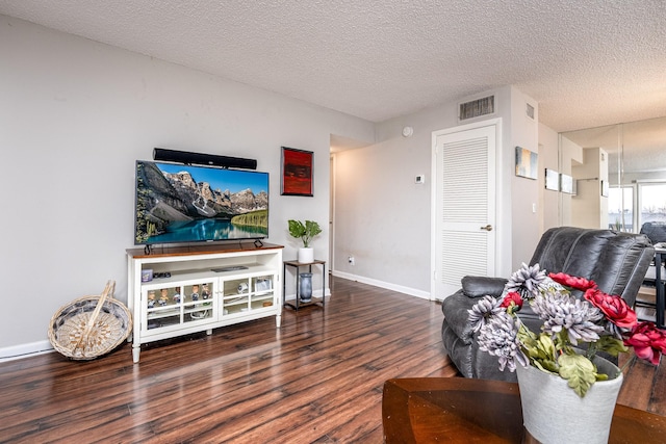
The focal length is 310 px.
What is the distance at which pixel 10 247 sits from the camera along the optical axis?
89.2 inches

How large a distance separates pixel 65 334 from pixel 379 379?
2.29 meters

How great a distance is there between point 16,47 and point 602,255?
4.25m

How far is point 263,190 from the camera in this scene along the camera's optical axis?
3.24 metres

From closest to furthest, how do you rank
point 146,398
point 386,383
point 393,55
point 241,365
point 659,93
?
point 386,383
point 146,398
point 241,365
point 393,55
point 659,93

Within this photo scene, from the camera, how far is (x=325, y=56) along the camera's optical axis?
2.78 m

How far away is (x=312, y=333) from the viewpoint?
9.35 ft

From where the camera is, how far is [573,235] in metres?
2.14

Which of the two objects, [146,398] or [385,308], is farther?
[385,308]

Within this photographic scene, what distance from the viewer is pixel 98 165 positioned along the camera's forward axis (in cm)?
257

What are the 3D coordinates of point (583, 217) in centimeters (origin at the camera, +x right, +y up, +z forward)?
(399, 7, 492)

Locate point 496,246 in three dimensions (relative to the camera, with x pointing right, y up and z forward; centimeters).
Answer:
(181, -28, 341)

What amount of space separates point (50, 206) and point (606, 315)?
10.8ft

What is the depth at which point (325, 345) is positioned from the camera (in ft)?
8.44

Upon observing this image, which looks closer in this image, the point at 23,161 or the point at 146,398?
the point at 146,398

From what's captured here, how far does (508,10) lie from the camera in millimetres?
2127

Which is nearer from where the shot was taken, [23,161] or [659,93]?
[23,161]

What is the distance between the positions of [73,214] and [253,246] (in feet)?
4.86

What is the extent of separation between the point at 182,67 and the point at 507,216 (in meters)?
3.67

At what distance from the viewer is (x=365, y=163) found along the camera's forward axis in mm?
4969

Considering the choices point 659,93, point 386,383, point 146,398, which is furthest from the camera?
point 659,93

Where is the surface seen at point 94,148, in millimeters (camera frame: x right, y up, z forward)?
(-1977, 612, 2555)

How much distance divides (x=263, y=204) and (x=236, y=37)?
1505 millimetres
